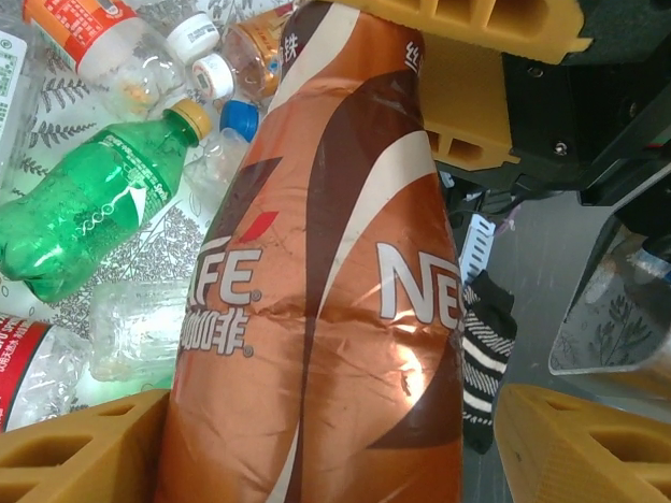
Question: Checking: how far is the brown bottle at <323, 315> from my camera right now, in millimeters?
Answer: 67 millimetres.

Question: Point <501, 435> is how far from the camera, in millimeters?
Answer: 91 millimetres.

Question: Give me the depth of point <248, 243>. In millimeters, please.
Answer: 73 millimetres.

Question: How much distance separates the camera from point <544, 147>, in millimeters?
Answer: 118 millimetres.

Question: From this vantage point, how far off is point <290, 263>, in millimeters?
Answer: 70 millimetres.

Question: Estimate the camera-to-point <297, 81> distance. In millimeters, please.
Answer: 87 millimetres.

